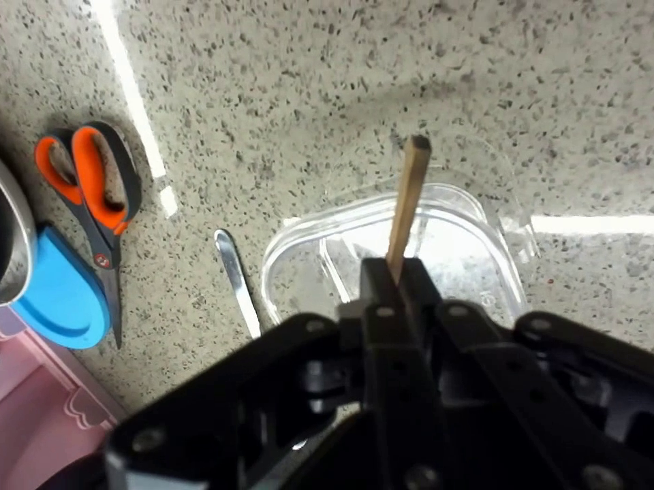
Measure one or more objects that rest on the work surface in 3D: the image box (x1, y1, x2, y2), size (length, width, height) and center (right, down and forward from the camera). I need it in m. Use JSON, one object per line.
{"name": "orange and black scissors", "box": [35, 121, 142, 348], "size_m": [0.165, 0.076, 0.016], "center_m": [-0.150, -0.006, 0.356]}

